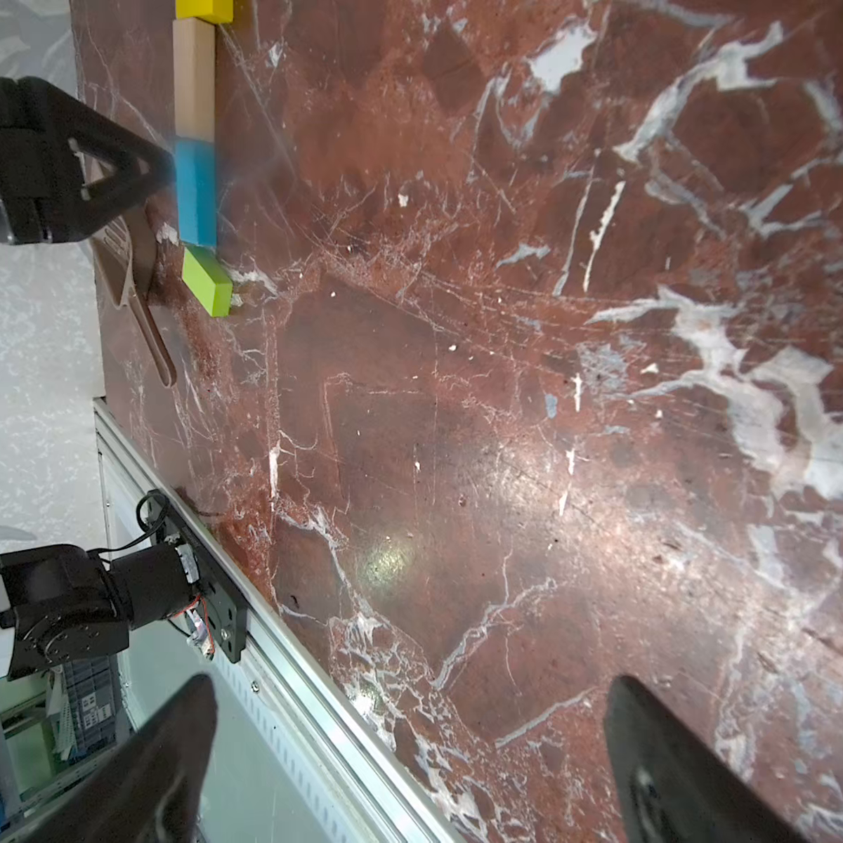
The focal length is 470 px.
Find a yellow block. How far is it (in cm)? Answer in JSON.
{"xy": [206, 276], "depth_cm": 32.8}
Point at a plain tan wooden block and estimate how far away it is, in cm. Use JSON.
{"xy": [192, 33], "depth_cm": 28.4}
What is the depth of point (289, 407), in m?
0.30
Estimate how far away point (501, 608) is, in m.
0.21
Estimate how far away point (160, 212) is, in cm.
39.0
